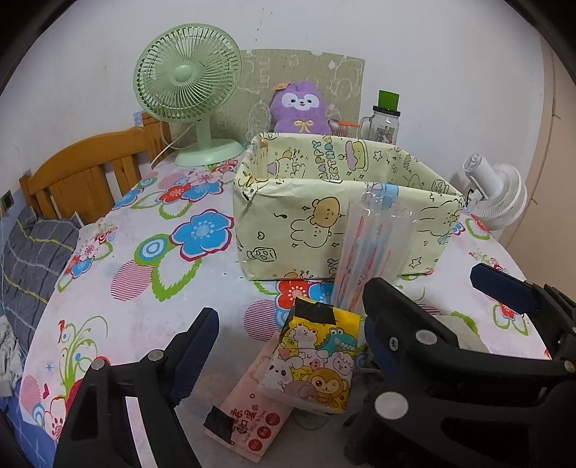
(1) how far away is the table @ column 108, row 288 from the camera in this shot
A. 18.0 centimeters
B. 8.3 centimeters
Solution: A
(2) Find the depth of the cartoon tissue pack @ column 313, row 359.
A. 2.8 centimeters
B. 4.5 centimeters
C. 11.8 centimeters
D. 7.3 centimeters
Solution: C
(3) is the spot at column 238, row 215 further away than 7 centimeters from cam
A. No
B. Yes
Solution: B
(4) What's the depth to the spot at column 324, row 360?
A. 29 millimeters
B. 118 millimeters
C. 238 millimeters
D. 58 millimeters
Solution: B
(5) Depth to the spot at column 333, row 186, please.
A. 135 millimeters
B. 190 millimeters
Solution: A
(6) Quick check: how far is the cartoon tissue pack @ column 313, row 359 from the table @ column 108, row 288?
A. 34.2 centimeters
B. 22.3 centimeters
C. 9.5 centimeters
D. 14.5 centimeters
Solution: B
